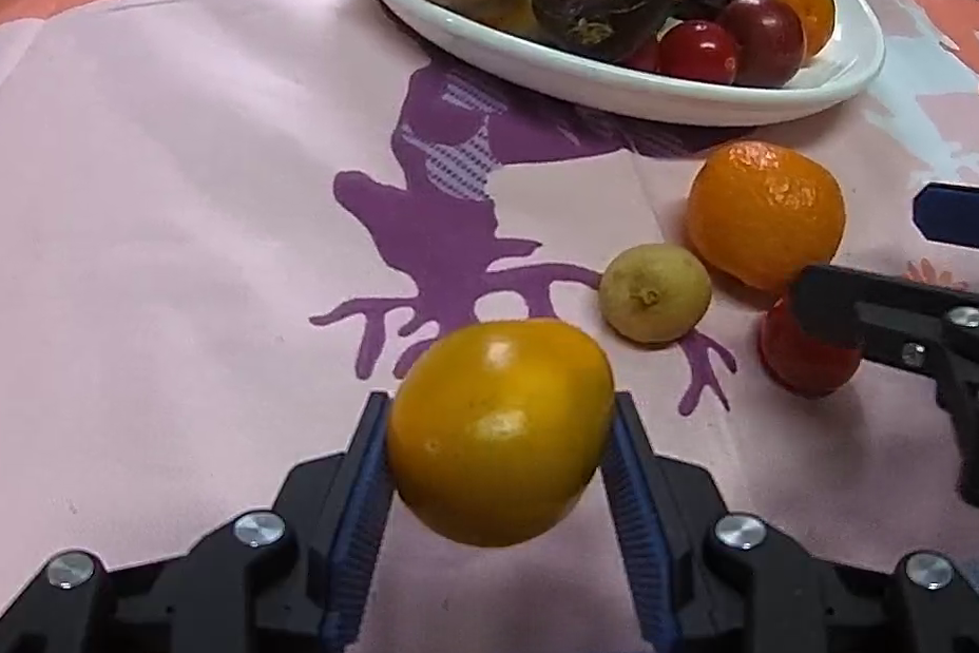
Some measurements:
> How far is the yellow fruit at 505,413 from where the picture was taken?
The yellow fruit at 505,413 is at a depth of 95 mm.
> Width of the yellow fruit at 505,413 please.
For the yellow fruit at 505,413, the width is 36 mm.
